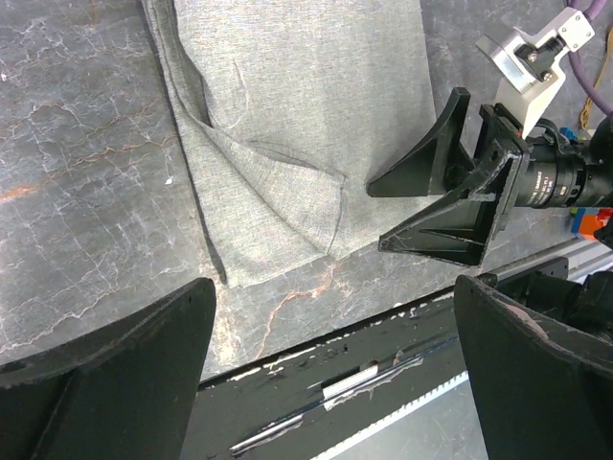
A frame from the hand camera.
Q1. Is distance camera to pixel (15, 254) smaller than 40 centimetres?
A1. Yes.

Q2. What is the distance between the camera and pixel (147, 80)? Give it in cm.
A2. About 28.7 centimetres.

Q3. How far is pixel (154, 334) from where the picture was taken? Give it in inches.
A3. About 4.0 inches.

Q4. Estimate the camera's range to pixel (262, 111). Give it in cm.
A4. About 32.9 centimetres.

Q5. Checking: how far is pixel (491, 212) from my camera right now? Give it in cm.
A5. About 28.6 centimetres.

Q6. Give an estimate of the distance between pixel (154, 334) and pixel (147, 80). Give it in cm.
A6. About 23.5 centimetres.

